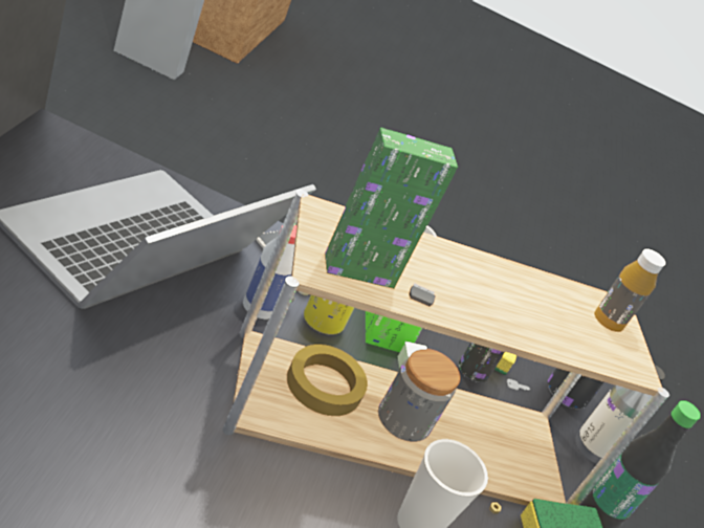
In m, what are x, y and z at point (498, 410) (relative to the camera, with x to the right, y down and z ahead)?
(0.219, 0.219, 1.337)

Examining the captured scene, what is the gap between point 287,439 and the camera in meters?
1.15

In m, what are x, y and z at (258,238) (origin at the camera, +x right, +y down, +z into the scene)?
(-0.151, -0.041, 1.455)

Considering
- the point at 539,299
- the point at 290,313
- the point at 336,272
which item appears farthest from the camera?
the point at 290,313

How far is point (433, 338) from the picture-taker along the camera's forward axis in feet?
4.69

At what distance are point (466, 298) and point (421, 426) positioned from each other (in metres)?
0.21

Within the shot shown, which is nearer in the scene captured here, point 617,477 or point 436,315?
point 436,315

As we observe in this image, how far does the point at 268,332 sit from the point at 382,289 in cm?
14.0

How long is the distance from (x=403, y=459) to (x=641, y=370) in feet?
1.08

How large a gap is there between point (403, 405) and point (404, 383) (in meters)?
0.03

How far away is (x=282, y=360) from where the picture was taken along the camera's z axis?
1253 mm

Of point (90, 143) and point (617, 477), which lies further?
point (90, 143)

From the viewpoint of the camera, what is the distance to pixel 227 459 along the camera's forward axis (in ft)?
3.61

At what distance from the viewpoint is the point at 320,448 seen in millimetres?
1156

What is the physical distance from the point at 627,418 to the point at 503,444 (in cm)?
18.4

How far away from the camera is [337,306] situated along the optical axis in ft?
4.29

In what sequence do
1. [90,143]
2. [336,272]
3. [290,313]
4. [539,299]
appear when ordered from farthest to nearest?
[90,143]
[290,313]
[539,299]
[336,272]

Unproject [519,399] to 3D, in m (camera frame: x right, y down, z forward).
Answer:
(0.260, 0.211, 1.391)

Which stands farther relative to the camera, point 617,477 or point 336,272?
point 617,477

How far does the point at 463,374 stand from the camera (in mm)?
1383

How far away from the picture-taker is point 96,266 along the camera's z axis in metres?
1.26

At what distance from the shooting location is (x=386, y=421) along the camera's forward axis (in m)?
1.21

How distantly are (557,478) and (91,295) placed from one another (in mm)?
688
